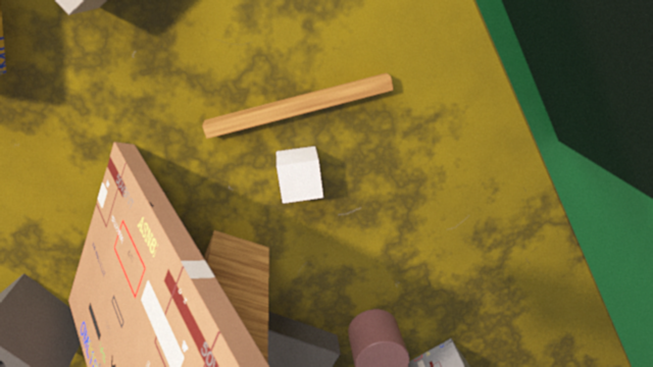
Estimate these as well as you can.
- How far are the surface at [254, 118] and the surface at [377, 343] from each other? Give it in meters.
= 0.202
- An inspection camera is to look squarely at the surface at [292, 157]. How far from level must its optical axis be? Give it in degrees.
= 0
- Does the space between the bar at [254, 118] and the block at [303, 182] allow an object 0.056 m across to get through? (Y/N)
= N.
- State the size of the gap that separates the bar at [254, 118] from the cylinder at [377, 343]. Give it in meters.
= 0.190
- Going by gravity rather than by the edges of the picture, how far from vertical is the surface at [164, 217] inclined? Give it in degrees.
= 0
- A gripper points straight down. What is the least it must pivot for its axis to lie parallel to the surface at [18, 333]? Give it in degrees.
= 0
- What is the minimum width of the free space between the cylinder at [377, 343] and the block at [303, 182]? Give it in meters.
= 0.131
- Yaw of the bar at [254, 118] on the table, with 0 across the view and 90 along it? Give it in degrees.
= 13
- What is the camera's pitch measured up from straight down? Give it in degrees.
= 24
